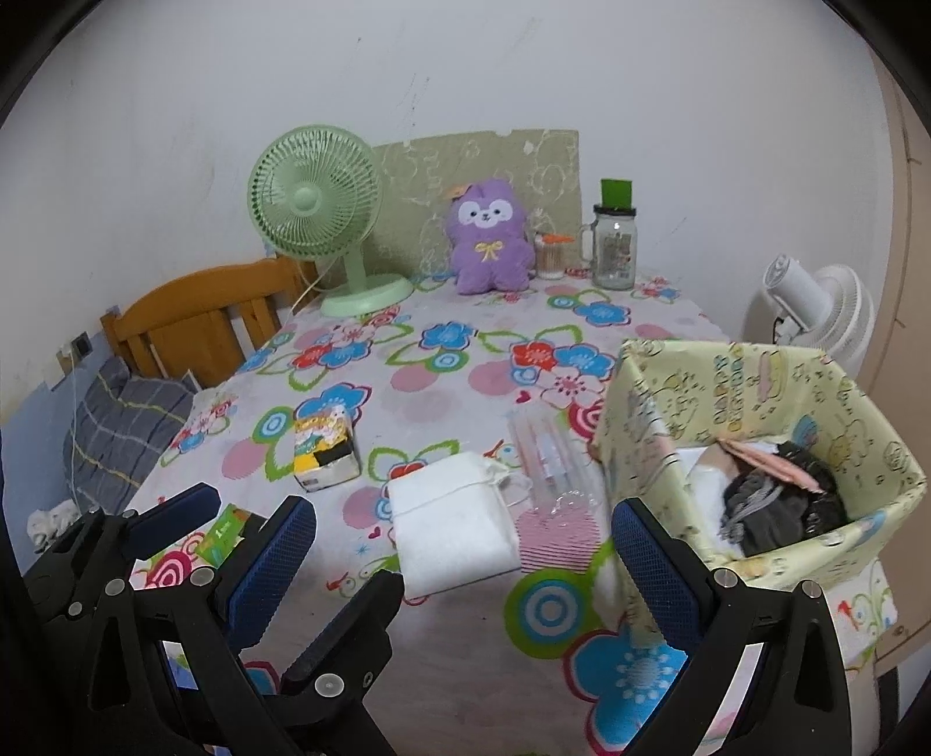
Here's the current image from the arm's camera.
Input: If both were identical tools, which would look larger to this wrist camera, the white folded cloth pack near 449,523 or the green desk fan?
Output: the white folded cloth pack
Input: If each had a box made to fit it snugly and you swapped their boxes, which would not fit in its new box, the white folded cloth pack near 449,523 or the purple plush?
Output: the purple plush
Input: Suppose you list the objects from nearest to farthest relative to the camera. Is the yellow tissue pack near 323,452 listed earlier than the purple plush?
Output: yes
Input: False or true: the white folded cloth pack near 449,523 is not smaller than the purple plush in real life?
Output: false
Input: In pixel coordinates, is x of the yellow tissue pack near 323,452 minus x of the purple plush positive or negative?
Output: negative
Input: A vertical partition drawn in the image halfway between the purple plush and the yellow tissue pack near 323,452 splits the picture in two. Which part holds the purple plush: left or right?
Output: right
